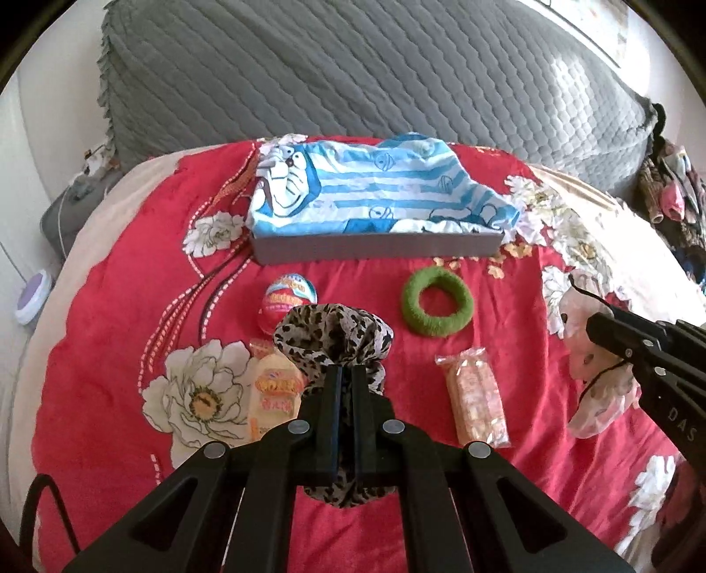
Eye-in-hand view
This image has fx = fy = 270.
### distance the spot at pixel (576, 236) and the spot at pixel (164, 256)
In millimeters, please. Roughly is fine.
Approximately 630 millimetres.

### How far is the spot at pixel (330, 163) located from the spot at pixel (127, 296), in millimeters? Roughly is fine.
About 363 millimetres apart.

### depth from camera for the spot at pixel (164, 256)
In millimeters, please. Roughly is fine.
It's 282 millimetres away.

### Does the spot at pixel (366, 505) lie farther from the camera than the spot at pixel (576, 236)?
no

